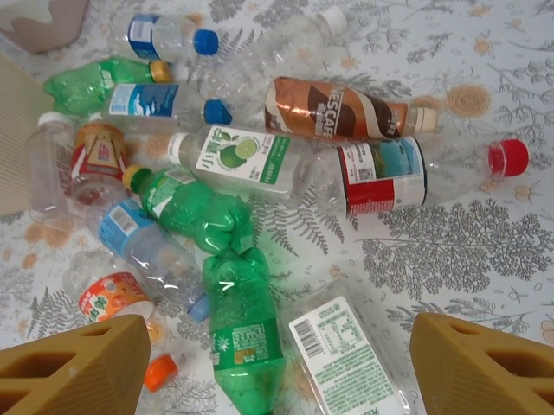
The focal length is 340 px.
- How much distance separates the camera from the red-capped bottle near (415, 177) (cm)?
- roughly 27.1 cm
- Can you tell how far the white label near (346, 359) is from the camera (cm)?
- roughly 26.3 cm
- Depth check: which is nearer the camera, the brown bottle near (333, 108) or the crushed green bottle near (244, 333)?
- the crushed green bottle
- I need the actual distance from the white label near (346, 359) to the red-capped bottle near (415, 177), not the on-screen one. Give it in cm.
- roughly 15.3 cm
- will need to grip the brown bottle near (333, 108), how wide is it
Give it in cm.
- roughly 4.8 cm
- So how long's the brown bottle near (333, 108) (cm)?
- roughly 16.3 cm
